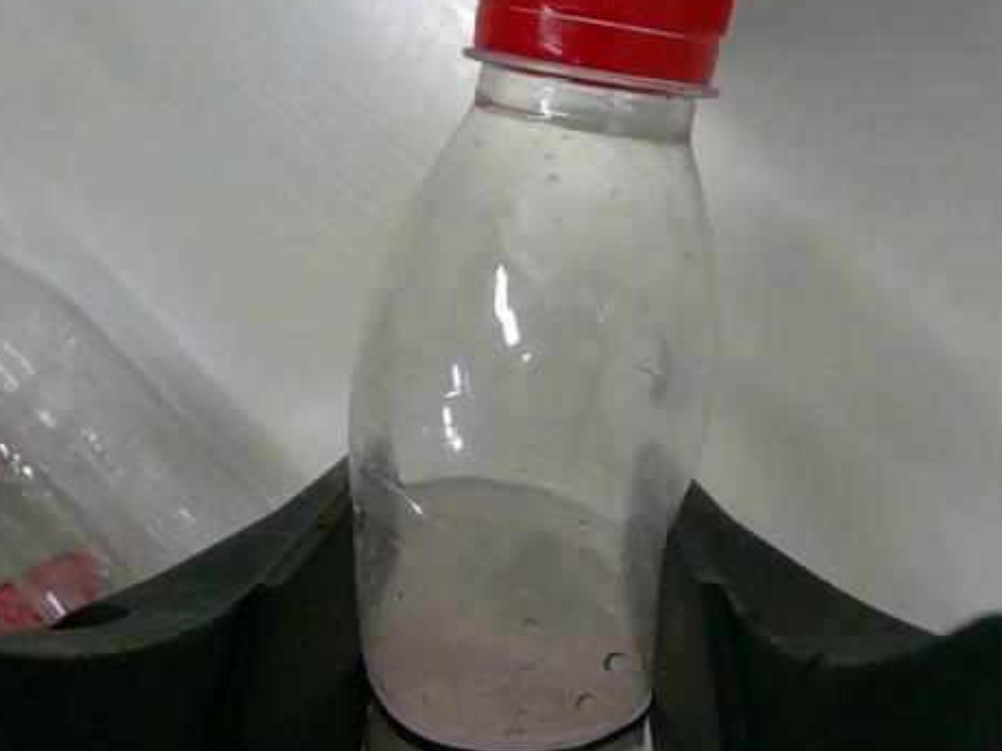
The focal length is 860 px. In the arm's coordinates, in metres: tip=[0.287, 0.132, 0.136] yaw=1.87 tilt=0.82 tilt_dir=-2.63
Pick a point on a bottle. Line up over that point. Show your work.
Bottle: pixel (534, 373)
Spot straight below the gripper: (513, 460)
Error right in the image ≈ 0.015 m
Error up in the image ≈ 0.019 m
Image right, in the arm's axes = (cos(yaw), sin(yaw)) = (cos(1.87), sin(1.87)) = (-0.295, 0.956)
Image up, in the arm's axes = (-sin(yaw), cos(yaw)) = (-0.956, -0.295)
Move = error right × image right + error up × image up = 0.015 × (-0.295, 0.956) + 0.019 × (-0.956, -0.295) = (-0.023, 0.009) m
Target = tip + move = (0.287, 0.132) + (-0.023, 0.009) = (0.264, 0.141) m
Length of the move = √((-0.023)² + 0.009²) = 0.025 m
Lined up to begin with (within 0.02 m)? 0.025 ≥ 0.02, so no
